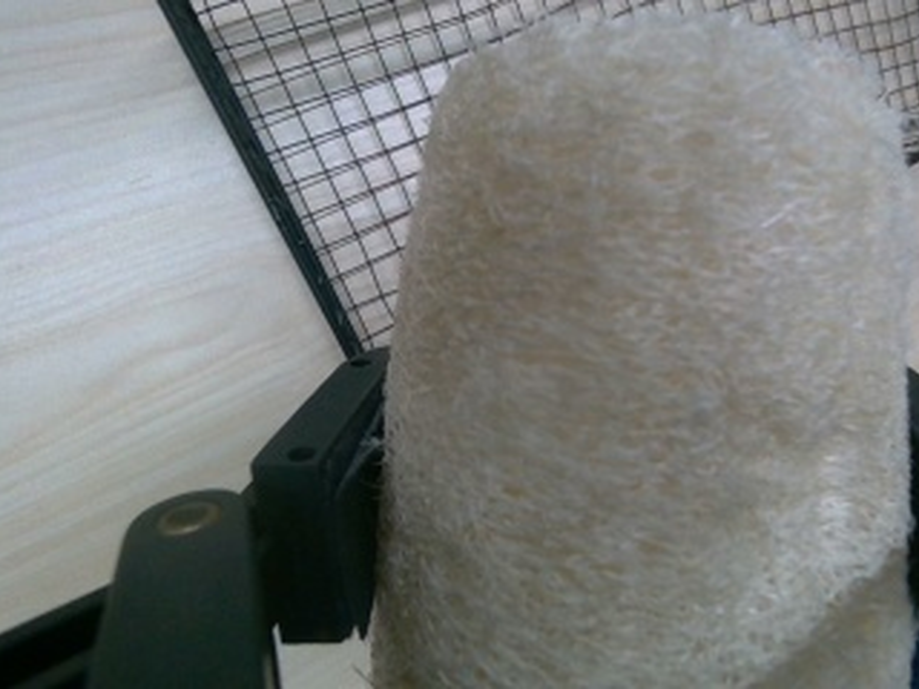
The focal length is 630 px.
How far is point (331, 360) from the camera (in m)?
0.251
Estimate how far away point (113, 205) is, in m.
0.218
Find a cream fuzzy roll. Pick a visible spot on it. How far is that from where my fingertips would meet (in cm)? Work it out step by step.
Where the fingertips would meet: at (607, 386), depth ≈ 11.4 cm
Cream fuzzy roll: at (644, 526), depth ≈ 6.1 cm
Ahead = object depth - fingertip depth = 6.1 - 11.4 = -5.3 cm
Right of the fingertips ≈ -0.1 cm
Down from the fingertips ≈ 1.0 cm
Total distance = sqrt(ahead^2 + right^2 + down^2) = sqrt((-5.3)^2 + (-0.1)^2 + 1.0^2) = 5.4 cm
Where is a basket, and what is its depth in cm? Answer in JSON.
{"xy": [323, 70], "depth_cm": 23.8}
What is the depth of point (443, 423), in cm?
6.6
